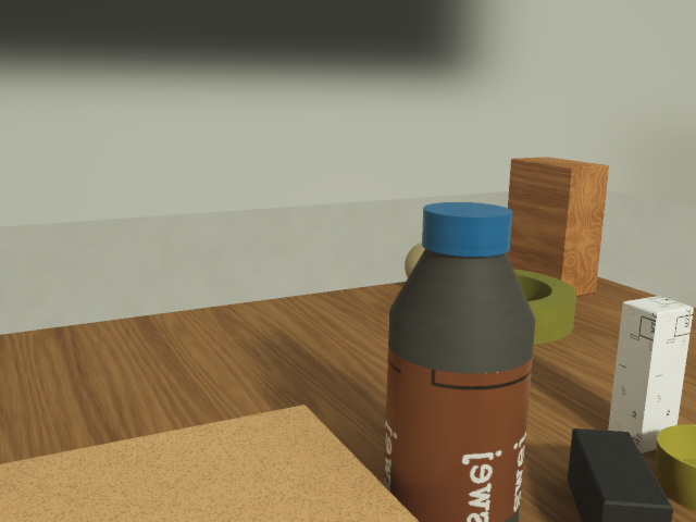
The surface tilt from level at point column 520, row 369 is 89 deg.
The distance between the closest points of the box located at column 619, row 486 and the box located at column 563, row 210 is 10.7 inches.
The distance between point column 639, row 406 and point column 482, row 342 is 5.3 inches.
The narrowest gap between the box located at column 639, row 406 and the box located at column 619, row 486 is 1.2 inches.
